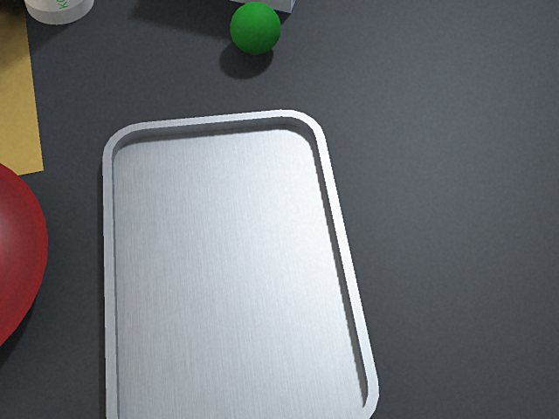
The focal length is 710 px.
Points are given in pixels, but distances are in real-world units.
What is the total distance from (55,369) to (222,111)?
23.9 cm

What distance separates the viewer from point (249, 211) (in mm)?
526

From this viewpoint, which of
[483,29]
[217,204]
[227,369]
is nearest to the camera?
[227,369]

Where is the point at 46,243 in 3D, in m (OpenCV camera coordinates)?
(-0.160, 0.024, 0.489)

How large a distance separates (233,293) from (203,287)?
0.02 metres

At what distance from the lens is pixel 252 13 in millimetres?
579

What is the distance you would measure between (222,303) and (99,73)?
0.778 ft

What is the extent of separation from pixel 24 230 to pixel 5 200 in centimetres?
3.1

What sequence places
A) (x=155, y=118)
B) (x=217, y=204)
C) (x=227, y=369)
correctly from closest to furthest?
(x=227, y=369) → (x=217, y=204) → (x=155, y=118)

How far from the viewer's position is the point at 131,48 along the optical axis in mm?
613

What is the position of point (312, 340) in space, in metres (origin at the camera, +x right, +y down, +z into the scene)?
(0.022, 0.087, 0.474)

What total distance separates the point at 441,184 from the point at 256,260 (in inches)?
6.18

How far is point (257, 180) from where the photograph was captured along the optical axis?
541 mm

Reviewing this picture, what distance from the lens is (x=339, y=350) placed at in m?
0.47

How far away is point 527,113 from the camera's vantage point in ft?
1.93

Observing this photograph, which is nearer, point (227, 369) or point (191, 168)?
point (227, 369)

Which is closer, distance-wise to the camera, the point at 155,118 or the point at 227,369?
the point at 227,369

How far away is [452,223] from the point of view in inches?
20.81

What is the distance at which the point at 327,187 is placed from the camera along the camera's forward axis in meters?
0.53

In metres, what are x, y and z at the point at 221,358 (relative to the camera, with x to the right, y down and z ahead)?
(-0.038, 0.097, 0.466)

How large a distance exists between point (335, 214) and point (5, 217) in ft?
0.77

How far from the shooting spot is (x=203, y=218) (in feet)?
1.71
